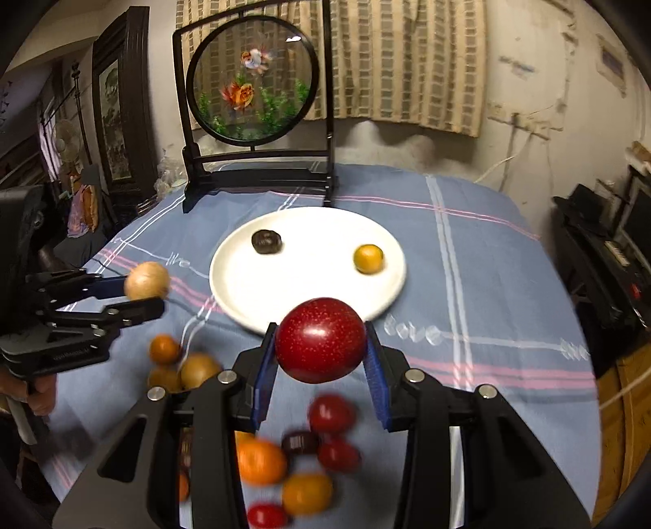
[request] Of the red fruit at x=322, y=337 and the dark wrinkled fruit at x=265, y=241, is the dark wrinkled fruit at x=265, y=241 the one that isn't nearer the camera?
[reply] Yes
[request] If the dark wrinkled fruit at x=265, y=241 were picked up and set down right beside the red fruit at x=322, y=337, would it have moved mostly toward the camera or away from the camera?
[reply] Toward the camera
